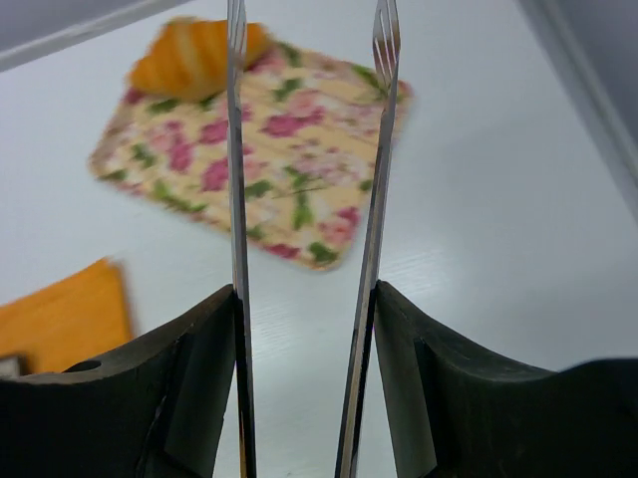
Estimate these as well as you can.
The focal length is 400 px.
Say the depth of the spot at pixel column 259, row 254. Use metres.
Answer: 0.383 m
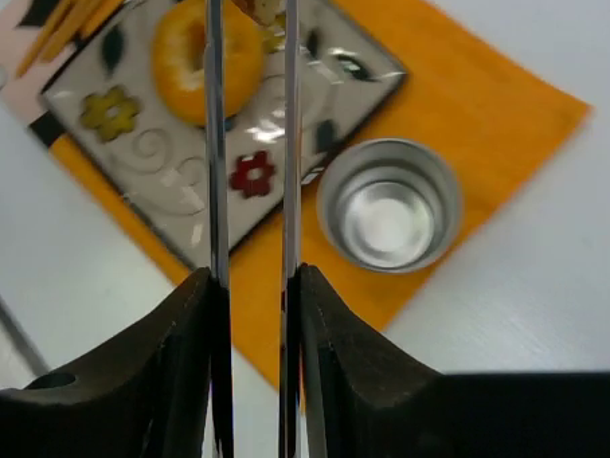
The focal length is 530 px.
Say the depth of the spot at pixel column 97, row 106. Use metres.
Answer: 0.399 m
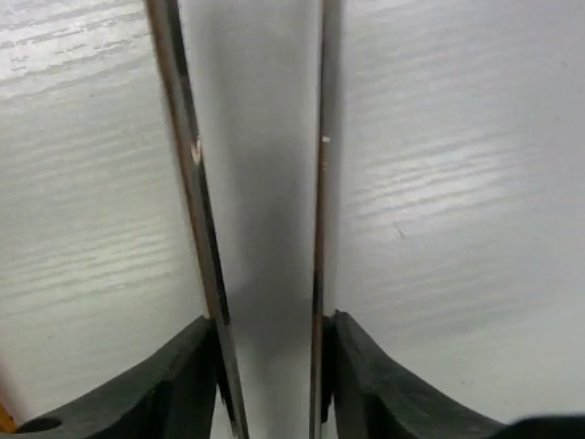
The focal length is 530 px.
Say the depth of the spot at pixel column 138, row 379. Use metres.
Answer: 0.095 m
